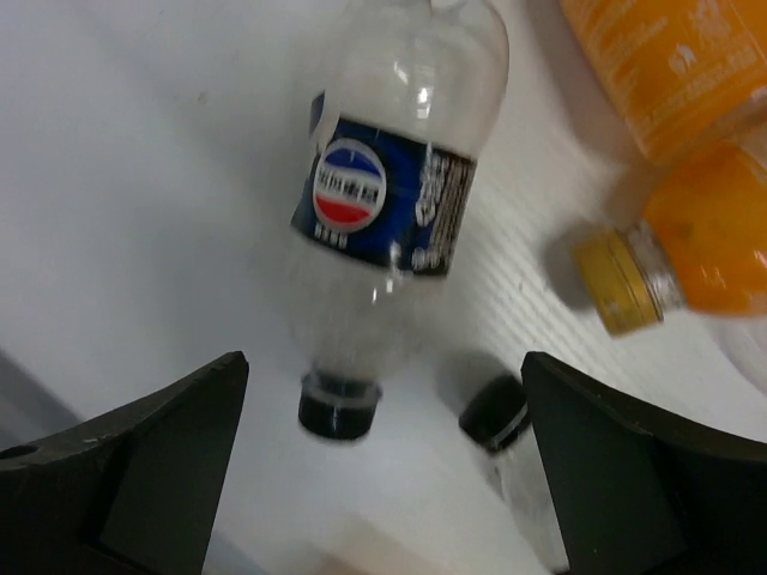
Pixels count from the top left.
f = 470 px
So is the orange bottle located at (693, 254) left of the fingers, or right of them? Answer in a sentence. Aligning the TCP with the orange bottle located at (693, 254) requires a shift to the right.
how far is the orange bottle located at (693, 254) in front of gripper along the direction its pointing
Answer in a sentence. Looking down the gripper's axis, the fingertips are behind the orange bottle located at (693, 254) by 2.7cm.
